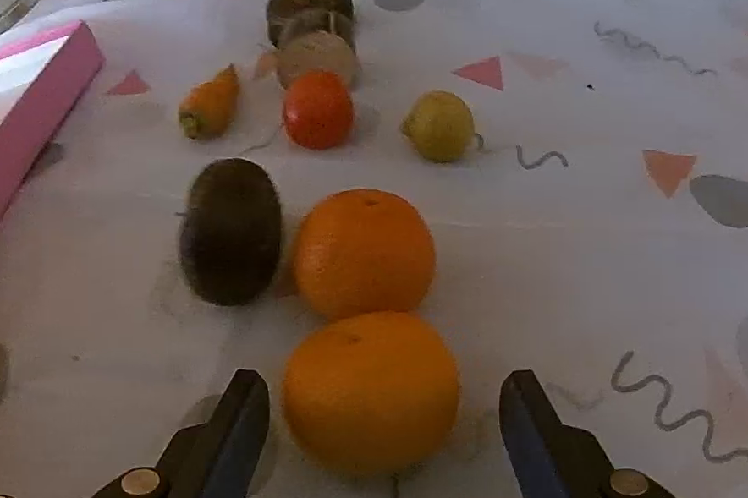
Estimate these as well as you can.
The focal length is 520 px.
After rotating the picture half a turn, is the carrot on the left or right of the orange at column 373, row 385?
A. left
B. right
B. right

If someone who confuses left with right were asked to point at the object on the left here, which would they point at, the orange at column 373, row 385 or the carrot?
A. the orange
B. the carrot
A. the orange

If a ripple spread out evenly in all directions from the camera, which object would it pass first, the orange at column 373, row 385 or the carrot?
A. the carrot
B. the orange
B. the orange

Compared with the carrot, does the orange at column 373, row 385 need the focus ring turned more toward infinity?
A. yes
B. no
B. no

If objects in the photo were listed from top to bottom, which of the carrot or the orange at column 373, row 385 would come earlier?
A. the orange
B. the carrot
B. the carrot

